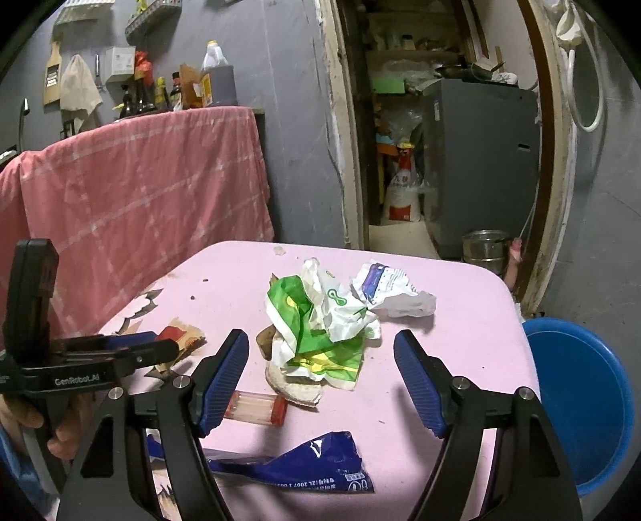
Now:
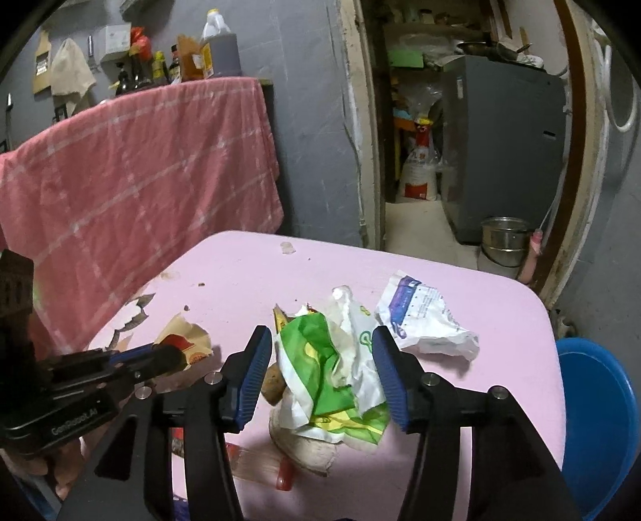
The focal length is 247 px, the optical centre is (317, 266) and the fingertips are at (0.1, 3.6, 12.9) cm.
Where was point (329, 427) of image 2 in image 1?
[312, 369]
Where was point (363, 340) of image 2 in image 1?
[330, 295]
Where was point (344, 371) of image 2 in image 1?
[319, 320]
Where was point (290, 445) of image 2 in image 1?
[281, 383]
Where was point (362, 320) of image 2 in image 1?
[328, 281]
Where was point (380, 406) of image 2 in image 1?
[350, 343]
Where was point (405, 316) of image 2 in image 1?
[376, 290]
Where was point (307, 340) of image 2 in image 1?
[288, 295]
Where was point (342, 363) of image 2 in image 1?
[316, 314]
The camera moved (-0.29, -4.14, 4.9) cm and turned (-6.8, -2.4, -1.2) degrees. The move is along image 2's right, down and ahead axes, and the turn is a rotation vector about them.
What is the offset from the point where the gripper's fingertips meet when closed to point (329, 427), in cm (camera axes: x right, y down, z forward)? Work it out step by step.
Match in image 1: (312, 369)
Lens distortion: too large to triangulate
Depth by eye ~ 11.8 cm
Right of the camera ~ 0.6 cm
Down from the camera ~ 9.1 cm
From the fingertips = (right, down, depth) - fingertips = (0.6, 9.1, 11.8) - (0.1, 3.6, 12.9) = (0.5, 5.5, -1.1) cm
Between the fingers? no
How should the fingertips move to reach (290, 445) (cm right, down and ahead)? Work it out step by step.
Match in image 1: (281, 383)
Lens distortion: too large to triangulate
Depth by eye ~ 11.9 cm
Right of the camera ~ -1.7 cm
Down from the camera ~ 10.7 cm
From the fingertips = (right, down, depth) - fingertips = (-1.7, 10.7, 11.9) - (0.1, 3.6, 12.9) = (-1.8, 7.1, -1.0) cm
Between the fingers? no
